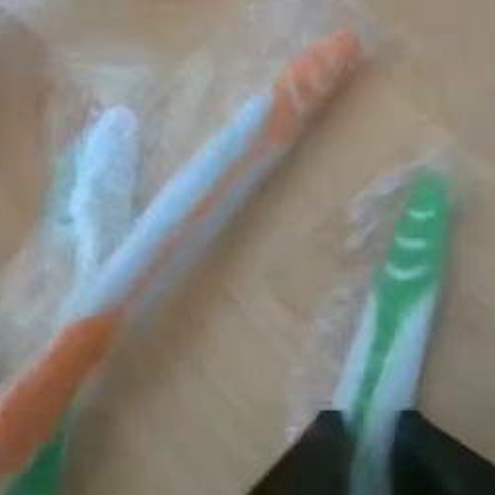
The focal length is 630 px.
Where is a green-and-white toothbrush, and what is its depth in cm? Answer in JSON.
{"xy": [399, 266], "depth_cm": 10.7}
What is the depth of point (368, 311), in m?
0.107
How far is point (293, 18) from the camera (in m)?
0.129
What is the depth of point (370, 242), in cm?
11.0
